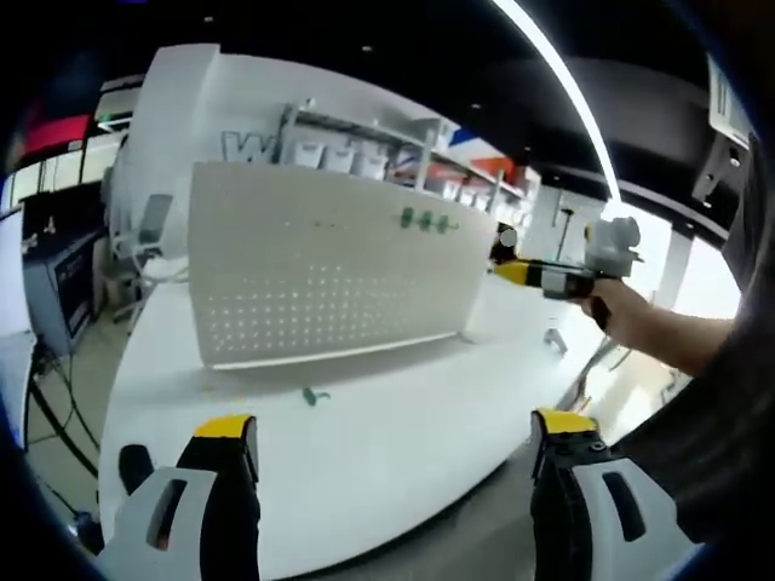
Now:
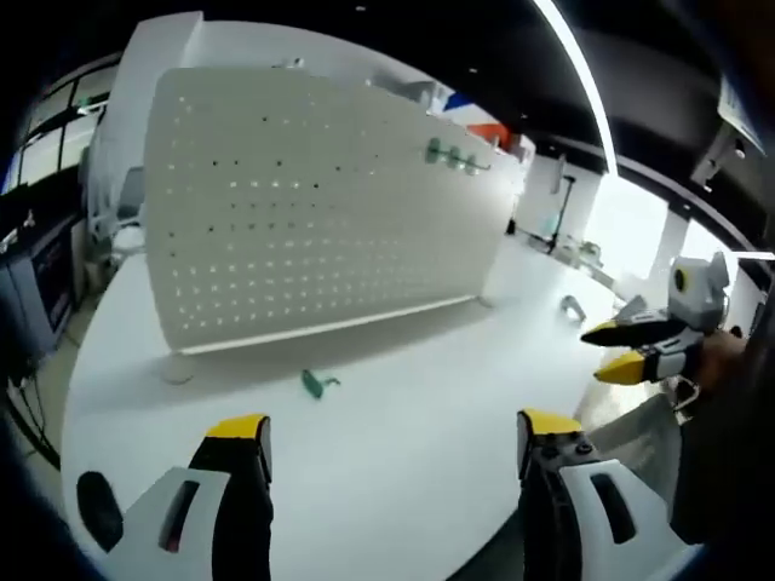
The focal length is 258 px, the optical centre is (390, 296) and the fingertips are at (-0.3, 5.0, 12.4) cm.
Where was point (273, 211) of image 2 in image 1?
[283, 270]
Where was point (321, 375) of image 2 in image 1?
[317, 390]
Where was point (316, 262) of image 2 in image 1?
[316, 308]
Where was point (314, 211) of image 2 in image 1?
[313, 271]
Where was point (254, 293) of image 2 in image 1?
[270, 329]
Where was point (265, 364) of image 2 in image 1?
[276, 381]
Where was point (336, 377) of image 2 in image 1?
[327, 392]
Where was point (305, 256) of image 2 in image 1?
[307, 303]
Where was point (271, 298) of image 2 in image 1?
[282, 333]
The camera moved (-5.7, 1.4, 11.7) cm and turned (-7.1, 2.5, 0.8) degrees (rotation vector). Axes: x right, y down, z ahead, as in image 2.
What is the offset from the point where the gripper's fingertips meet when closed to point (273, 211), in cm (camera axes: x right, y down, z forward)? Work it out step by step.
In image 1: (283, 270)
Lens distortion: too large to triangulate
Estimated depth ≈ 27.2 cm
Right of the camera ≈ -14.0 cm
Down from the camera ≈ -10.1 cm
Offset = (right, down, depth) - fingertips = (-14.0, -10.1, 27.2) - (-0.3, 5.0, 12.4) = (-13.7, -15.1, 14.8) cm
Between the fingers? no
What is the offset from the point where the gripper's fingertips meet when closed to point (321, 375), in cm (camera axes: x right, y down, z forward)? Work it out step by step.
In image 1: (317, 390)
Lens distortion: too large to triangulate
Estimated depth ≈ 32.8 cm
Right of the camera ≈ -9.4 cm
Down from the camera ≈ 10.6 cm
Offset = (right, down, depth) - fingertips = (-9.4, 10.6, 32.8) - (-0.3, 5.0, 12.4) = (-9.1, 5.6, 20.4) cm
Between the fingers? no
